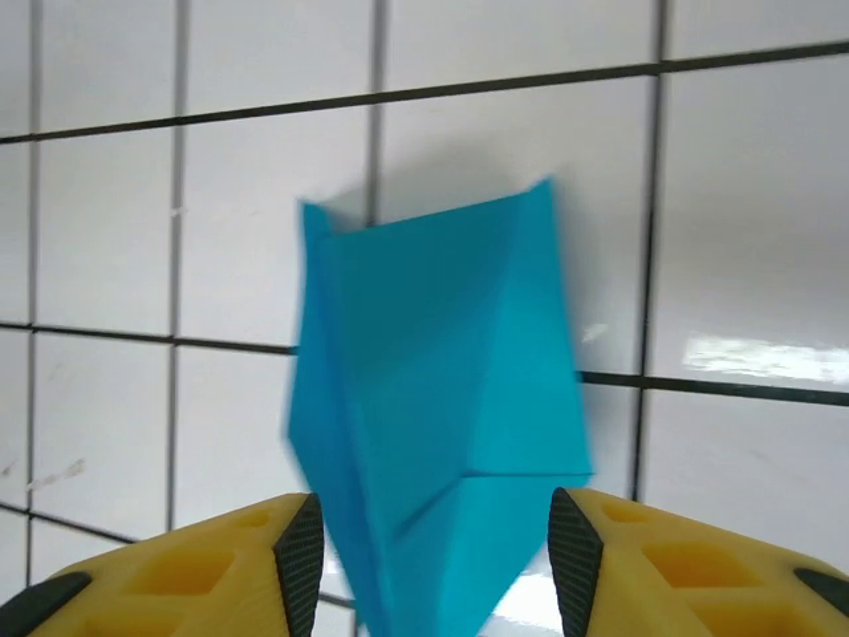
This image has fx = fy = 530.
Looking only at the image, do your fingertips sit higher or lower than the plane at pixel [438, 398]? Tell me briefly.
The fingertips are lower in the image.
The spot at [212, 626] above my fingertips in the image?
No.
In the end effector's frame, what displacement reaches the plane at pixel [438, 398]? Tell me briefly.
You'd move 0.3 cm right, 3.2 cm down and 8.4 cm forward.
